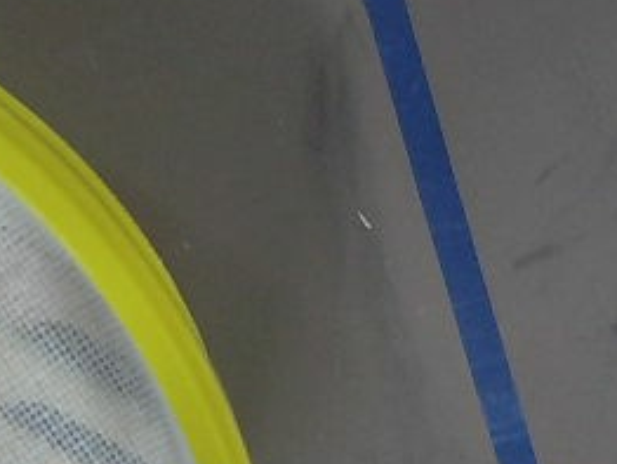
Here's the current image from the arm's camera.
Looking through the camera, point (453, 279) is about 28 cm away.
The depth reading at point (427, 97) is 28 cm.
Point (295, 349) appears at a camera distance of 28 cm.
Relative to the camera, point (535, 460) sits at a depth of 29 cm.
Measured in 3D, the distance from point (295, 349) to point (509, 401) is 6 cm.
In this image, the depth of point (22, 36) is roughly 26 cm.
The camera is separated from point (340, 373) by 28 cm.
